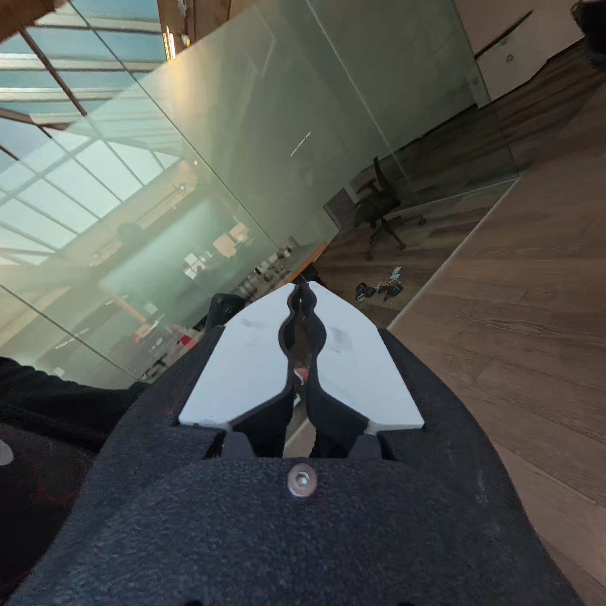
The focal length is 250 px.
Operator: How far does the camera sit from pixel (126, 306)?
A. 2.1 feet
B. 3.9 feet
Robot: B
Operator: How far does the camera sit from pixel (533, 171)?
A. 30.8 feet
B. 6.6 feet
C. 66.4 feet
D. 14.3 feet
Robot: B
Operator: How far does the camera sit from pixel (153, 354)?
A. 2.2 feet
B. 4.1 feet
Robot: B
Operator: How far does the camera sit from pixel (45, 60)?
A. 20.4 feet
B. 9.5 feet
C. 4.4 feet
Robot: B
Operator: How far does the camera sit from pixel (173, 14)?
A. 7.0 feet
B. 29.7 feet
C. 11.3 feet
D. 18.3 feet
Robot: C
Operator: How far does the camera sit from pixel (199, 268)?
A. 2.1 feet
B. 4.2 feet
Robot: B
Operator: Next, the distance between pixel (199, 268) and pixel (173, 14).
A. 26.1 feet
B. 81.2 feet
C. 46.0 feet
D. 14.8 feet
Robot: D
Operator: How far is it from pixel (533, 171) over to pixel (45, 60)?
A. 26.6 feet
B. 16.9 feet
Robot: B
